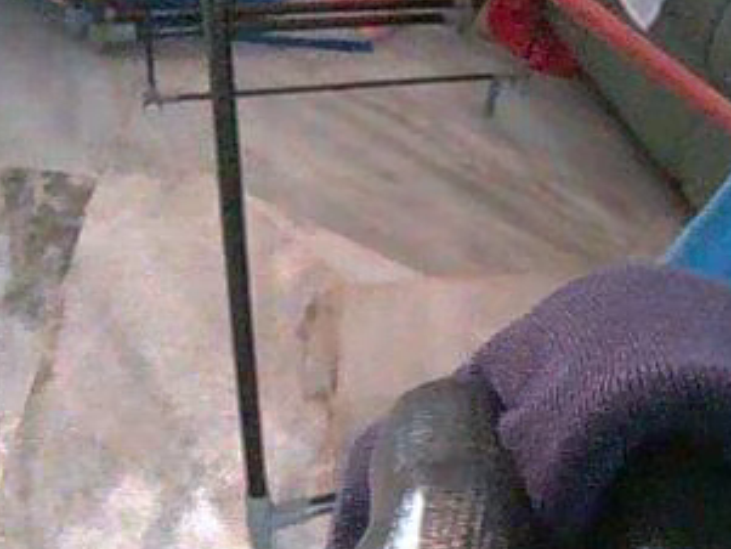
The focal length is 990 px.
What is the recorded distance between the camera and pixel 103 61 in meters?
1.279

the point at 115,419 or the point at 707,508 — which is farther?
the point at 115,419

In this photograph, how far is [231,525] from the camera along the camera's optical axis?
875 mm

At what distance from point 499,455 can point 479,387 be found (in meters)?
0.020

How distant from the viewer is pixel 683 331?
0.074 m

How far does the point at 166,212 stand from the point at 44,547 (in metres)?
0.412

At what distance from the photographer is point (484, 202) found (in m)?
1.212

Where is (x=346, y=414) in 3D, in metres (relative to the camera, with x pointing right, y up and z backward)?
(-0.018, -0.138, -0.974)

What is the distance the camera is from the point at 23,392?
3.087 feet

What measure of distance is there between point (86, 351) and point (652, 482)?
0.963 m

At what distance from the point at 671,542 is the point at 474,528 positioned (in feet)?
0.042

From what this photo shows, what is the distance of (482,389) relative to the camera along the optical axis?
92mm

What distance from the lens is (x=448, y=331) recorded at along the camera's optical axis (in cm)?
106.2

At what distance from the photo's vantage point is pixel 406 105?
4.313 ft

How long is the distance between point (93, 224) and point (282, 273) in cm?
20.5

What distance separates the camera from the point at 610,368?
6.9cm

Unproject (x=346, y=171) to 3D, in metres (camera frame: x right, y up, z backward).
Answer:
(-0.020, 0.122, -1.213)

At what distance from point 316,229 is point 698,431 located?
107.8 centimetres

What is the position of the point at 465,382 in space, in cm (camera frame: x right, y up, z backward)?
(1.0, -1.1, -9.6)
